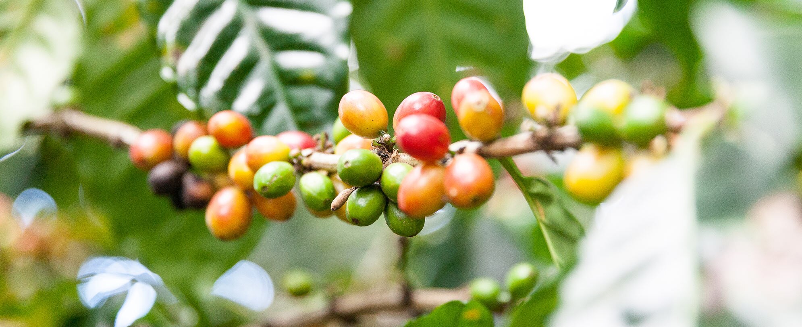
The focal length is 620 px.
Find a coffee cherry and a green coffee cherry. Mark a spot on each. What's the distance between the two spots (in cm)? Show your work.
Coffee cherry: pixel (593, 172), depth ≈ 14.6 cm
Green coffee cherry: pixel (644, 120), depth ≈ 13.4 cm
Difference across the image ≈ 1.4 cm
Depth difference = 14.6 − 13.4 = 1.2 cm
Distance = √(difference across the image² + depth difference²) = √(1.4² + 1.2²) = 1.8 cm
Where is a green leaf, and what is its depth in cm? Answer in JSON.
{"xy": [549, 214], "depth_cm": 18.5}
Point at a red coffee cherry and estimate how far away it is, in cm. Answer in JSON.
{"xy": [420, 107], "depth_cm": 16.1}
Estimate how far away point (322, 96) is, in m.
0.230
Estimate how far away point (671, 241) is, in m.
0.145
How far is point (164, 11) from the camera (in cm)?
24.8
